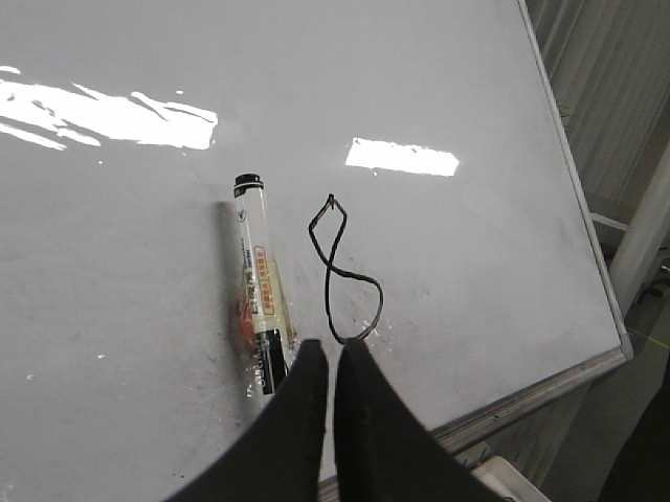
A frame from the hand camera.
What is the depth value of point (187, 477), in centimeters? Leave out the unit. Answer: 22.4
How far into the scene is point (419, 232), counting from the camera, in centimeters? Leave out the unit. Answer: 39.0
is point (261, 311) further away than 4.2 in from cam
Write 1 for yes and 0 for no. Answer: 1
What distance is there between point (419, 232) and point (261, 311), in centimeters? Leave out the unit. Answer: 18.0
